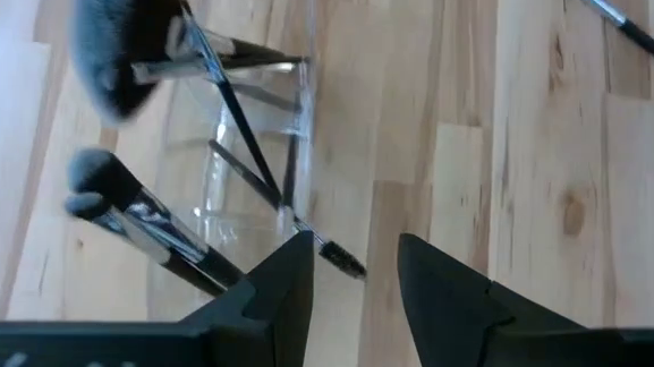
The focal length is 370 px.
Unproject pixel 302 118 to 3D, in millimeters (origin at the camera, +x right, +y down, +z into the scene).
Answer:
(-18, -47, 264)

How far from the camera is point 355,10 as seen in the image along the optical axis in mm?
281

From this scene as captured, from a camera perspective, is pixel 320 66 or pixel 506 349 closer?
pixel 506 349

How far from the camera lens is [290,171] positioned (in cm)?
25.7

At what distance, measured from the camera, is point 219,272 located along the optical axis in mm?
188

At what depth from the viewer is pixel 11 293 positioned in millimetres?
230

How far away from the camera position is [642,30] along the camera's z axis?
300 mm

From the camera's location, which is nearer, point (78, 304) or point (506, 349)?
point (506, 349)

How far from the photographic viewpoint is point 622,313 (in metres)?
0.260

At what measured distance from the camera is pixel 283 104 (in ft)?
0.867

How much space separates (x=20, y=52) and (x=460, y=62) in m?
0.316

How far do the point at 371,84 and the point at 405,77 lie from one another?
27 millimetres

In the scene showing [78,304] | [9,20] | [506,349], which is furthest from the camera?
[9,20]

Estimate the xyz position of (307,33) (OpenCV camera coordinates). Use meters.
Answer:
(-0.014, -0.112, 0.275)

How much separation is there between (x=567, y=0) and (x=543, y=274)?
22.3 cm

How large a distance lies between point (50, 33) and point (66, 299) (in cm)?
18.4

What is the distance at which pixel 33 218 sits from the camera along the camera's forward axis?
0.781 feet

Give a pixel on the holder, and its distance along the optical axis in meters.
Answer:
(305, 114), 0.265 meters
